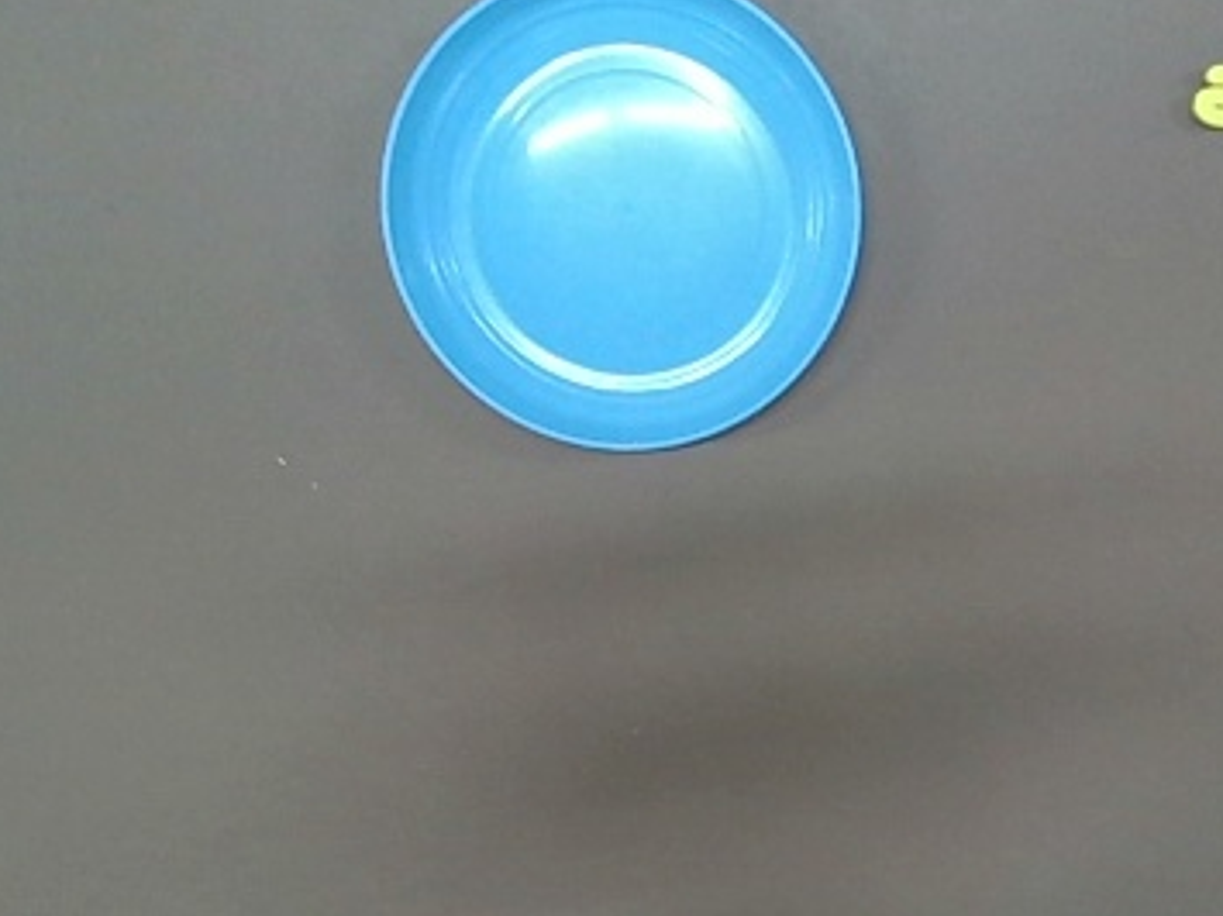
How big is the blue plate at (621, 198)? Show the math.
Physical size ≈ 19.8 cm
Opposite edges: (447, 30), (793, 376)
Size in pixels = √((793 - 447)² + (376 - 30)²) = 489 px
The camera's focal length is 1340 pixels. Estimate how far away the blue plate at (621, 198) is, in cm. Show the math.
Depth = focal length · physical size / size in pixels = 1340 · 19.8 / 489 = 54.3 cm
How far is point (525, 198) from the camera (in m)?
0.564
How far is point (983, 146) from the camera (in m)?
0.574
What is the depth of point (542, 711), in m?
0.631
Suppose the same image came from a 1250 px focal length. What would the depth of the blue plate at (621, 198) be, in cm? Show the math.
Depth = focal length · physical size / size in pixels = 1250 · 19.8 / 489 = 50.6 cm
